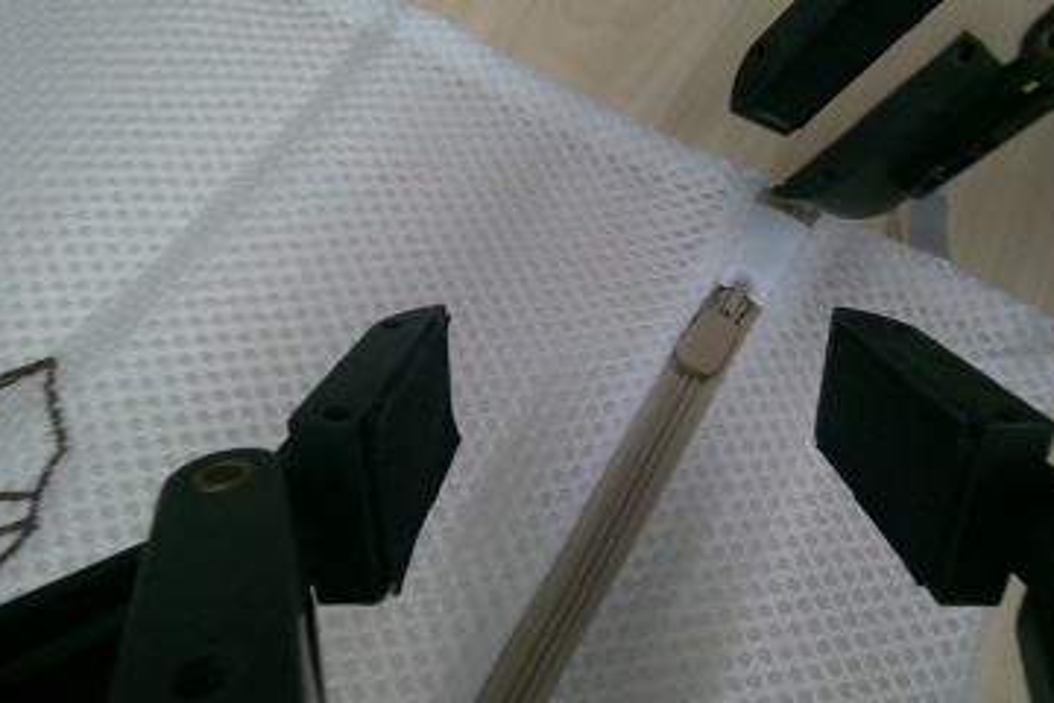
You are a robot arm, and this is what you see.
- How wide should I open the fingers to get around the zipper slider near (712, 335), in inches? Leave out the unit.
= 0.5
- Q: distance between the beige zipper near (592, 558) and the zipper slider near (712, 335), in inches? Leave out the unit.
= 2.3
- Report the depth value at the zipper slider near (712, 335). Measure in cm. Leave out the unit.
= 15.3
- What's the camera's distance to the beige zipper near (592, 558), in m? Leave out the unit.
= 0.134
